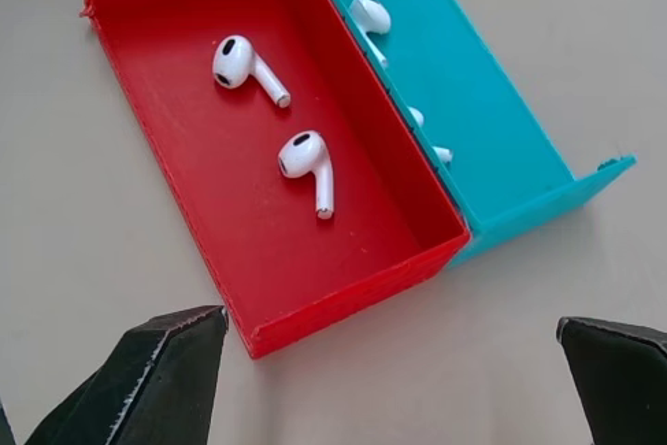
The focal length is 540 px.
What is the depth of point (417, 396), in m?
0.179
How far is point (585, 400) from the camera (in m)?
0.095
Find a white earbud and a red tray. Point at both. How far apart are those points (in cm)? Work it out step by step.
White earbud: at (234, 62), depth ≈ 19.6 cm
Red tray: at (292, 273), depth ≈ 18.4 cm
Offset across the image ≈ 8.1 cm
Depth offset = 19.6 − 18.4 = 1.2 cm
Total distance = √(offset across the image² + depth offset²) = √(8.1² + 1.2²) = 8.2 cm
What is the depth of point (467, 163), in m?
0.213
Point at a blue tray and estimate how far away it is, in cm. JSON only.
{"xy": [508, 181], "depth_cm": 21.3}
